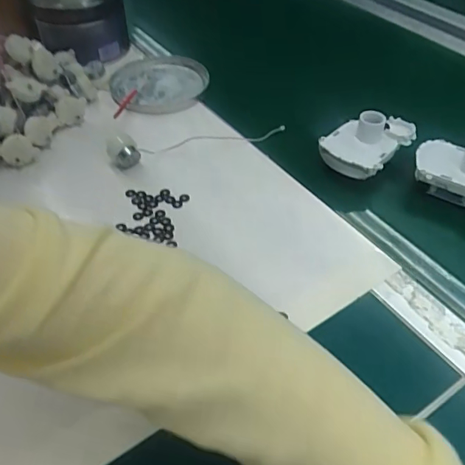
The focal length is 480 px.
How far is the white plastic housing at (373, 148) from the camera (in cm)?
53.2
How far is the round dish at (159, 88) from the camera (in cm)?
65.0
